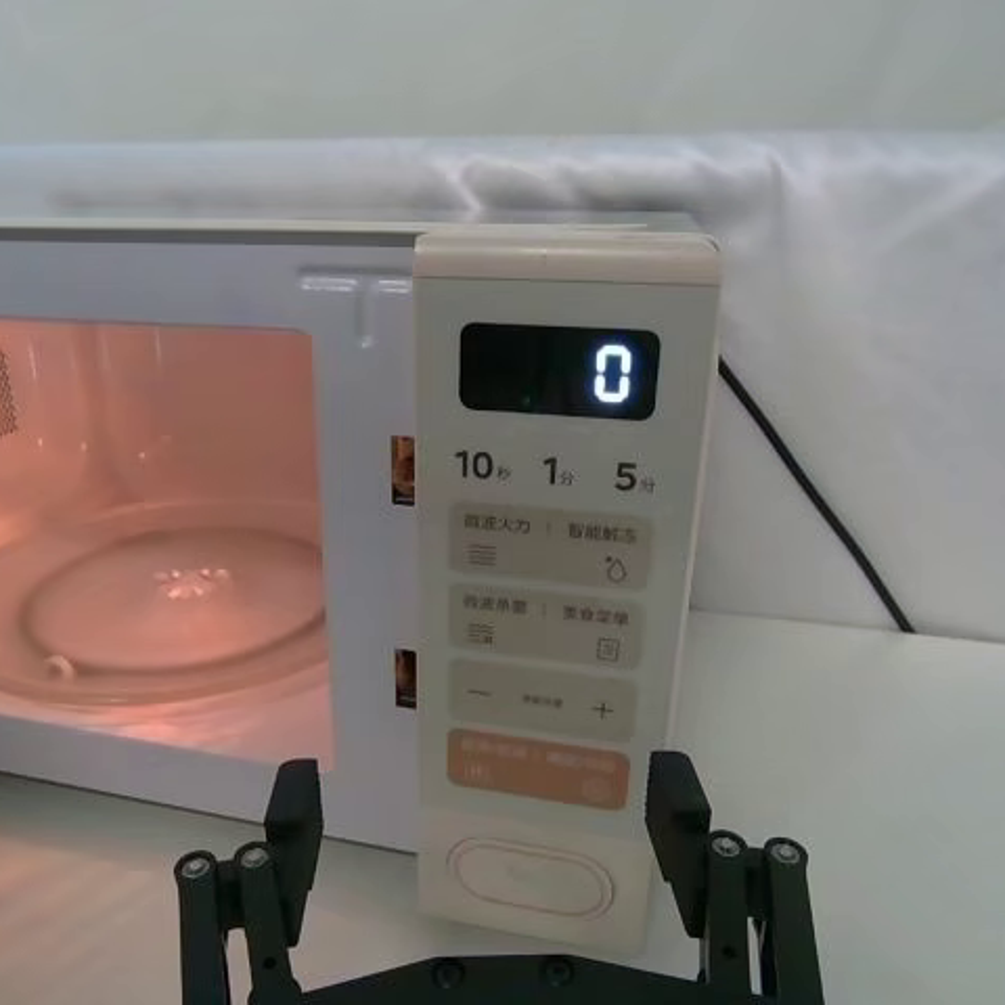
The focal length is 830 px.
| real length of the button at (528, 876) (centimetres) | 5.7 |
